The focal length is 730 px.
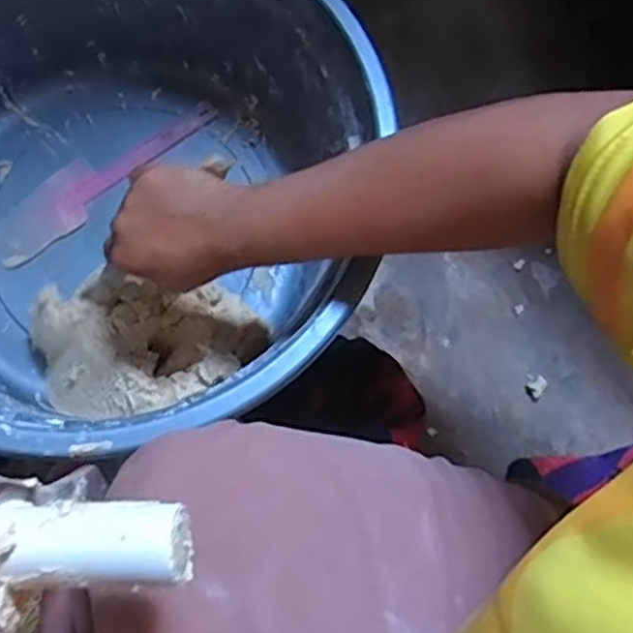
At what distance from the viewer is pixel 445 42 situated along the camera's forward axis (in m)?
0.813

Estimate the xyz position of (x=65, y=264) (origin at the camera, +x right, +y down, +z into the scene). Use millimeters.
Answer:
(-220, -45, 613)

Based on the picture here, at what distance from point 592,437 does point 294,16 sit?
0.413m

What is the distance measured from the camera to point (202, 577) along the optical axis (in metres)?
0.385

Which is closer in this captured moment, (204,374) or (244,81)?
(204,374)

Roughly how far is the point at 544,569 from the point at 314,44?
0.406 meters

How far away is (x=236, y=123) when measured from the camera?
671mm

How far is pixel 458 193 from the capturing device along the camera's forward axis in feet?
1.271

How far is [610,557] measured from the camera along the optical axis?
0.262 meters

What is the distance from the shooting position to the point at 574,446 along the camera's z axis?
632 millimetres

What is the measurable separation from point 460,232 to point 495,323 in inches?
10.54

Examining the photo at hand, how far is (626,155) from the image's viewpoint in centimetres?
31.7

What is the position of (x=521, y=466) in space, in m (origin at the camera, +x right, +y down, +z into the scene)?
(0.161, 0.117, 0.625)

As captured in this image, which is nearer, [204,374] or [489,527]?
[489,527]

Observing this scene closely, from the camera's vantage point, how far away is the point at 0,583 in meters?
0.304

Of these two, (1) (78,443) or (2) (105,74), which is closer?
(1) (78,443)

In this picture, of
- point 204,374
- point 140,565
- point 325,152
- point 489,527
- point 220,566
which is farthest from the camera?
point 325,152

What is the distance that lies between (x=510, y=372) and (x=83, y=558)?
1.430ft

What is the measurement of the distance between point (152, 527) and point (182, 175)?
9.11 inches

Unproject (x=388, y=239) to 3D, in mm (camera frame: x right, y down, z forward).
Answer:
(40, -44, 418)

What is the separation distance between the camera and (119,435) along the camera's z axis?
429 mm

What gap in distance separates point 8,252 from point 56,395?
139mm

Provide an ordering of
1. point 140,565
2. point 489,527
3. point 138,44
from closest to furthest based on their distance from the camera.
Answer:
point 140,565 < point 489,527 < point 138,44
